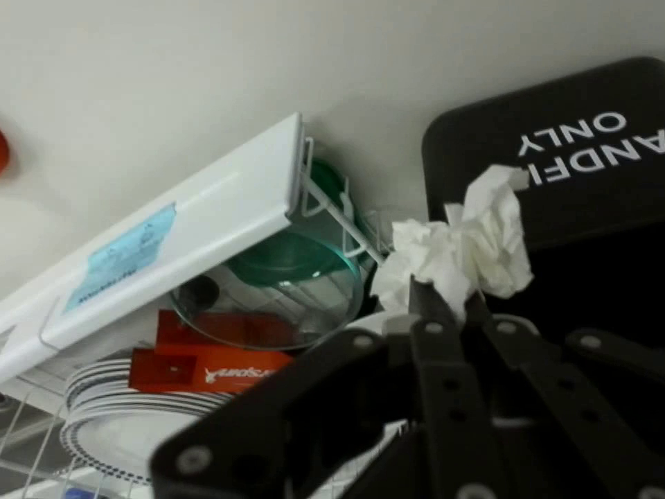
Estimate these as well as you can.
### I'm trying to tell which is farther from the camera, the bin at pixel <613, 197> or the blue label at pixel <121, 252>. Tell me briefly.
The blue label is further away.

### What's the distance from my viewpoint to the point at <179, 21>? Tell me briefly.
It's about 32.8 cm away.

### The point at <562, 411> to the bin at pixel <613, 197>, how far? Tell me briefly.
18.3 cm or so.

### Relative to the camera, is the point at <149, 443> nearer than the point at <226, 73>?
no

